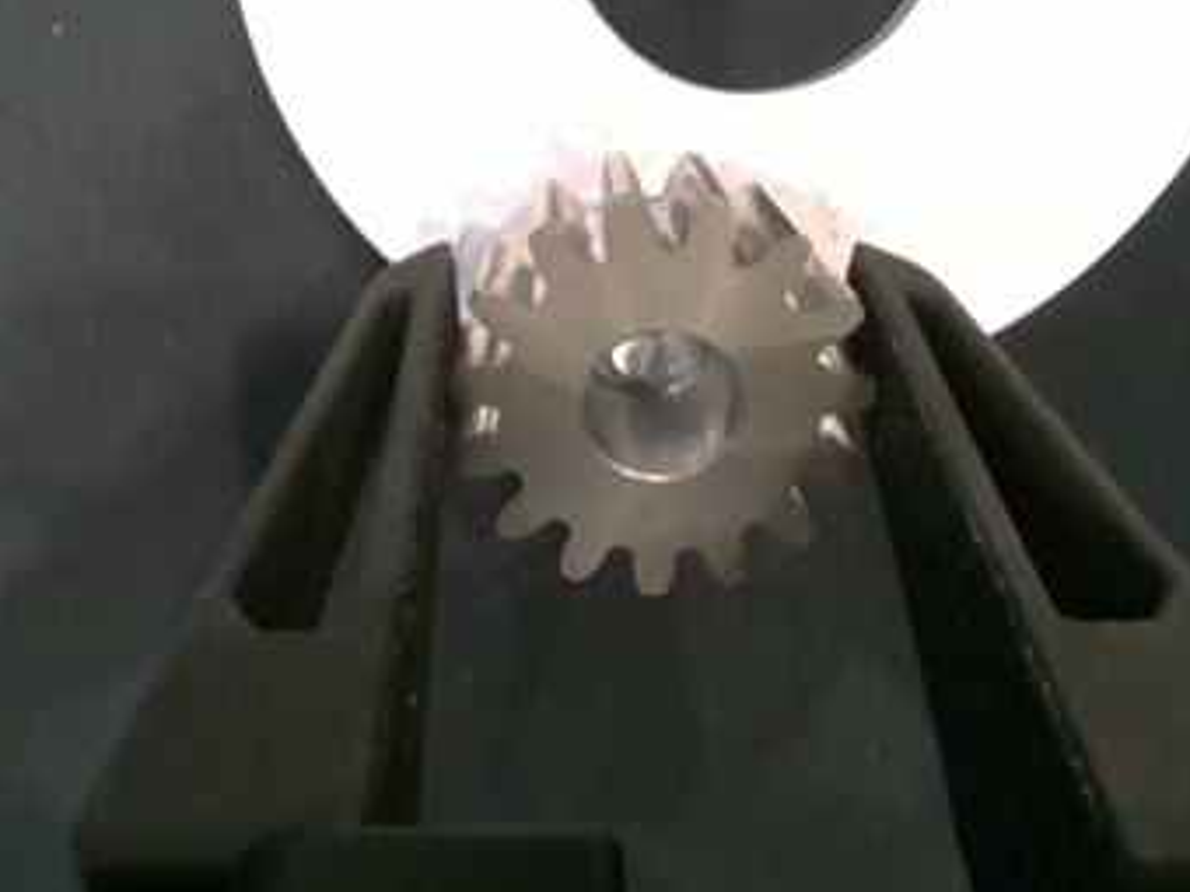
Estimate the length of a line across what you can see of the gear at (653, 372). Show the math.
Real size ≈ 3.7 cm
Endpoints: (469, 335), (850, 412)
Apparent size = √((850 − 469)² + (412 − 335)²) = 389 px
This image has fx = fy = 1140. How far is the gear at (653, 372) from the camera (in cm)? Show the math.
Depth = focal length × real size ÷ apparent size = 1140 × 3.7 ÷ 389 = 10.8 cm
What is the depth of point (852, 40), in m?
0.155
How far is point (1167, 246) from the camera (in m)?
0.164
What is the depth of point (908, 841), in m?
0.197
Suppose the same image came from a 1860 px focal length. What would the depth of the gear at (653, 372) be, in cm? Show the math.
Depth = focal length × real size ÷ apparent size = 1860 × 3.7 ÷ 389 = 17.7 cm
